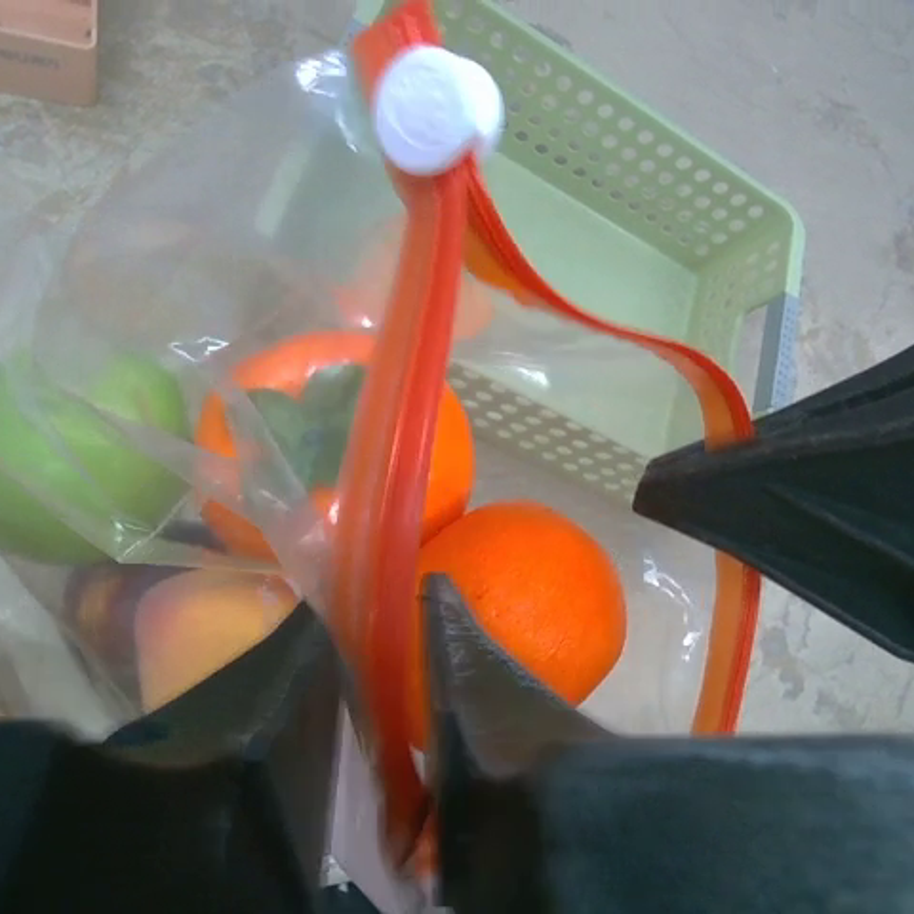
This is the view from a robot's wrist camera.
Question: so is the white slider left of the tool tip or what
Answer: No.

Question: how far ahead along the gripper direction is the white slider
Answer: 4.3 cm.

